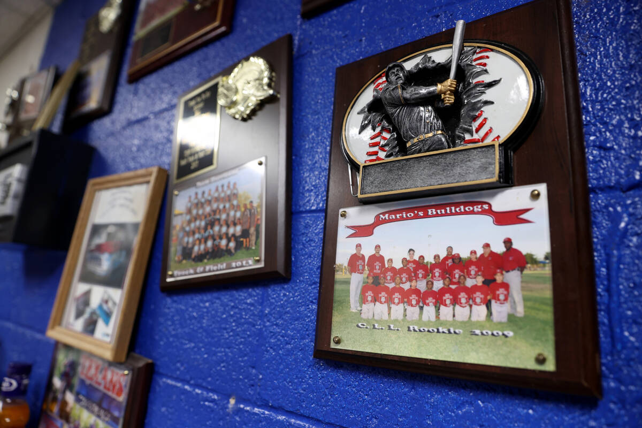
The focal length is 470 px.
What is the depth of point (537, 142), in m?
0.406
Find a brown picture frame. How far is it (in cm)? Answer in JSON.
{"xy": [239, 157], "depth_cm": 63.2}
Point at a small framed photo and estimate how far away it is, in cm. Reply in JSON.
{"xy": [108, 263], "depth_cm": 76.9}
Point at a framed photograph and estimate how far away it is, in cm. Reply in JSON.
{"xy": [231, 175], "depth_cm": 63.0}
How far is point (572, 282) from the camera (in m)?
0.366
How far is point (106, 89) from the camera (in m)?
0.991
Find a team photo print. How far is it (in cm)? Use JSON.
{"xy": [449, 279], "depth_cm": 42.1}
